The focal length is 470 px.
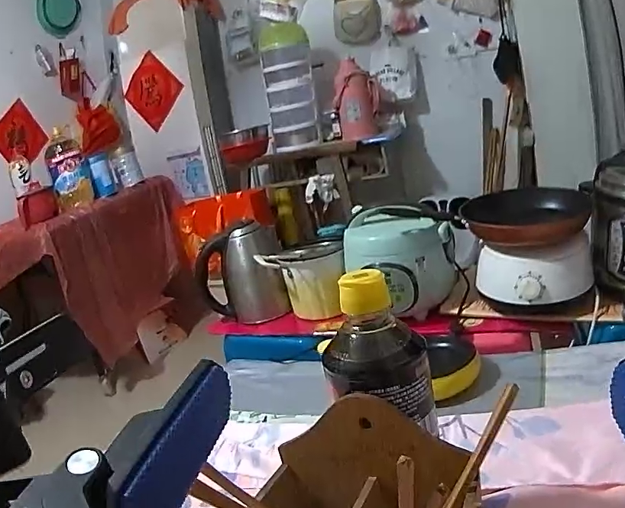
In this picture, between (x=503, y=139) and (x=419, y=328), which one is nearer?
(x=419, y=328)

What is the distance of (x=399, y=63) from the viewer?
211.1 cm

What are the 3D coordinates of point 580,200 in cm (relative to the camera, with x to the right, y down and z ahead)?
(48.5, -9.7, 75.4)

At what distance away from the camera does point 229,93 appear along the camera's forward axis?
2.555 metres

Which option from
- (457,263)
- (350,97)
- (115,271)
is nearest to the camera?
(457,263)

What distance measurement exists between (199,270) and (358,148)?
3.881 ft

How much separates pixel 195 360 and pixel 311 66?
1.425 metres

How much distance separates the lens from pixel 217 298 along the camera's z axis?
43.70 inches

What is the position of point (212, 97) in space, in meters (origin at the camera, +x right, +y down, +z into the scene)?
(-0.574, -0.830, 2.429)

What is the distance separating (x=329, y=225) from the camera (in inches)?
83.68

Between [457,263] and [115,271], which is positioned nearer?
[457,263]

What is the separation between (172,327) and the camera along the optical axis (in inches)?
85.40

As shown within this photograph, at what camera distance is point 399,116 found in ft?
7.142

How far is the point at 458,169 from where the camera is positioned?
2276 millimetres

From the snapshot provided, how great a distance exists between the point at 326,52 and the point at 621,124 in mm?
1501

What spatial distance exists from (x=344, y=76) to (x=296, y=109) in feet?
0.904

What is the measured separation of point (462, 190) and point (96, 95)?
2.340 m

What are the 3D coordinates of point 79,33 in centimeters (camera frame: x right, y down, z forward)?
(-164.4, -139.4, 263.2)

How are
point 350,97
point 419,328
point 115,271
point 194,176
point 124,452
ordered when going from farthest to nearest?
point 194,176
point 350,97
point 115,271
point 419,328
point 124,452

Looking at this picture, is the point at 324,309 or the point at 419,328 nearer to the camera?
the point at 419,328

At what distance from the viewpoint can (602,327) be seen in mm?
689

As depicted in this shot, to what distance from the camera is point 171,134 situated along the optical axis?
2403 mm

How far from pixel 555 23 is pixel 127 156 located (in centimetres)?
200.8
